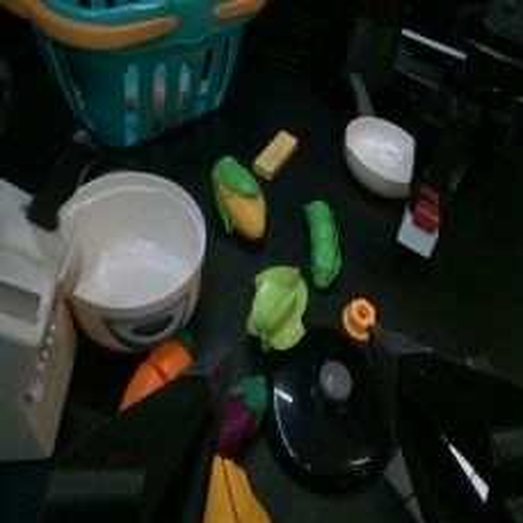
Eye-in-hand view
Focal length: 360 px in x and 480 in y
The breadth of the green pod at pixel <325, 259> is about 28 millimeters.
